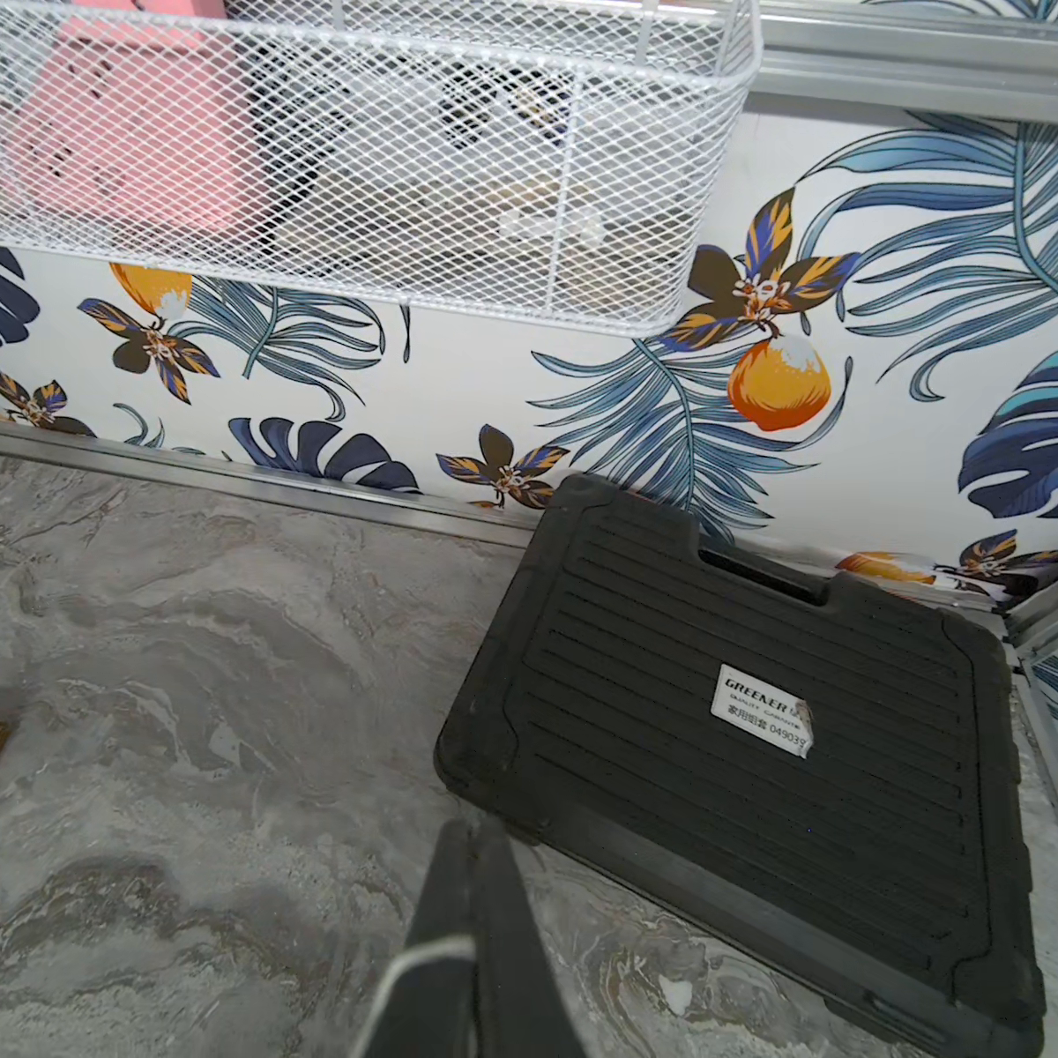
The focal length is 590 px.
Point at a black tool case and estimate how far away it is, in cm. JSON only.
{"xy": [846, 853], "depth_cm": 37.5}
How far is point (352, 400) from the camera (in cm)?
56.7
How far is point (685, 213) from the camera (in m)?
0.250
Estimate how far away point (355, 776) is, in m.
0.458
